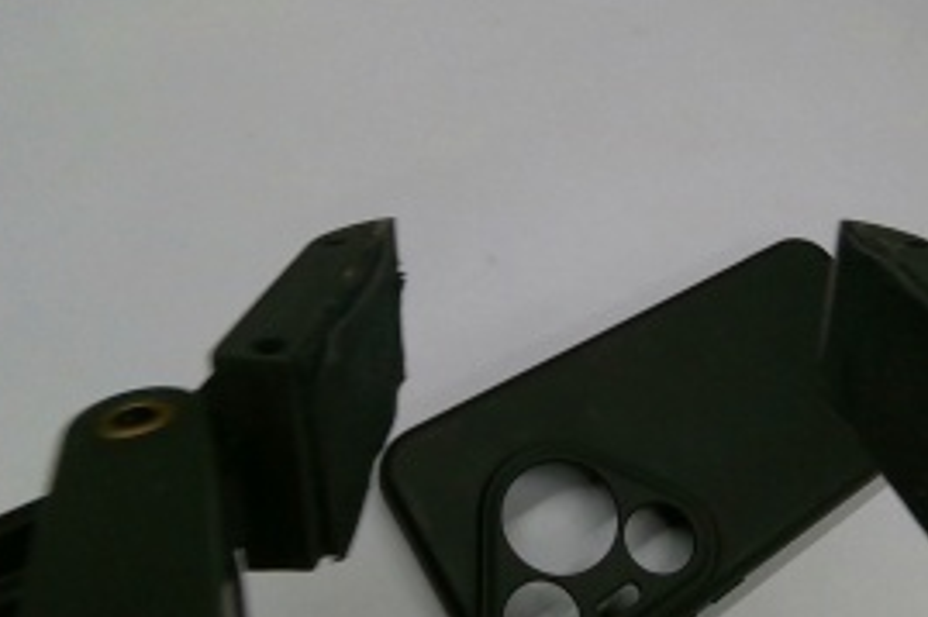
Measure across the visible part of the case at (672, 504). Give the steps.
Actual size ≈ 7.7 cm
Opposite edges: (590, 342), (720, 597)
Apparent size = √((720 − 590)² + (597 − 342)²) = 286 px
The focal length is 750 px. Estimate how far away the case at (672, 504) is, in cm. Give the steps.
Distance = focal length × actual size / apparent size = 750 × 7.7 / 286 = 20.2 cm
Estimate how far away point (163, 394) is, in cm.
7.4
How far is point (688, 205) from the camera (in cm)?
28.0
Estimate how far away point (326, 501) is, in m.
0.077
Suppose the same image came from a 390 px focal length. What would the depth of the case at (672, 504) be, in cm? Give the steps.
Distance = focal length × actual size / apparent size = 390 × 7.7 / 286 = 10.5 cm
